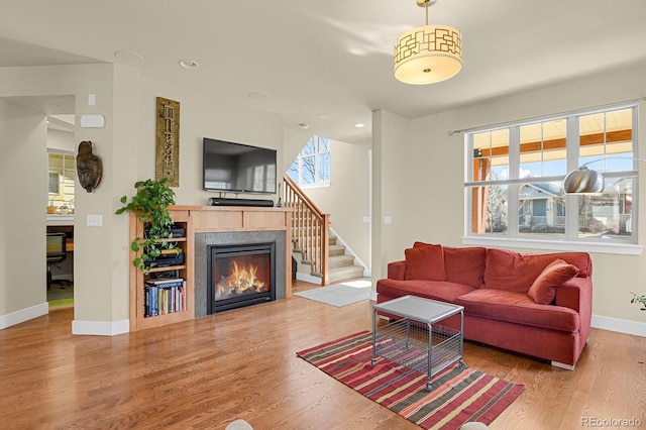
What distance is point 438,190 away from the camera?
523cm

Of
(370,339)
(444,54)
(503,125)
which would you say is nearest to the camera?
(444,54)

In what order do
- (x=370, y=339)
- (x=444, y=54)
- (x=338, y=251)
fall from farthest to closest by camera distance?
(x=338, y=251) > (x=370, y=339) > (x=444, y=54)

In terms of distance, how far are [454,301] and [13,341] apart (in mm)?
4311

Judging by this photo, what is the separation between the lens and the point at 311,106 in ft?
15.8

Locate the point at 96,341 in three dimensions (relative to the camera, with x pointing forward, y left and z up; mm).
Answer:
(3285, 2191, -1225)

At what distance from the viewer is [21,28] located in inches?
111

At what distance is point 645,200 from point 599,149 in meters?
0.72

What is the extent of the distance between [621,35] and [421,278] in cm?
291

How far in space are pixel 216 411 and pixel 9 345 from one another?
2.51m

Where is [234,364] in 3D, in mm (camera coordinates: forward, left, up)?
(2777, 722, -1225)

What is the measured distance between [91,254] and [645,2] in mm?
5197

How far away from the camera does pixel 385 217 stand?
5090 millimetres

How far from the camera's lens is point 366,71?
12.0 feet

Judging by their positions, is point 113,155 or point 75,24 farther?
point 113,155

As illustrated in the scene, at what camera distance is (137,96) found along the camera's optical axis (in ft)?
12.2

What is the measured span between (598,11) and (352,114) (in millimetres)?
3097

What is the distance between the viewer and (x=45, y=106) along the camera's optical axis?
3.94 metres

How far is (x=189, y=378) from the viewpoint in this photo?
2551 millimetres

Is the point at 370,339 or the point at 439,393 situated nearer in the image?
the point at 439,393

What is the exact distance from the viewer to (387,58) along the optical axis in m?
3.35

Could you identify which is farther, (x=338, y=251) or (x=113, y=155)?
(x=338, y=251)

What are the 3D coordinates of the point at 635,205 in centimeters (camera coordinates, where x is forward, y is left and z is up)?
(365, -335, 10)
